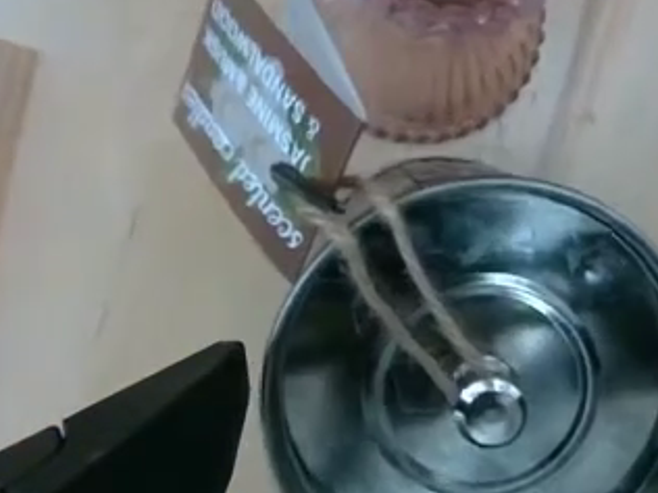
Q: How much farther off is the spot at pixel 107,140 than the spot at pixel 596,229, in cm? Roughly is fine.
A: 9 cm
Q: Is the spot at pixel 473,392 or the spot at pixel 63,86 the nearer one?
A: the spot at pixel 473,392
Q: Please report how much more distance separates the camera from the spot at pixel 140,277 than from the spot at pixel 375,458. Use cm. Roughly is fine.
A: 9 cm
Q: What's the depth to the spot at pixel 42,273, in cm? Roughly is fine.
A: 20 cm
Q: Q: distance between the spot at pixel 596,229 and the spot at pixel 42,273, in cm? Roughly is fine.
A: 16 cm
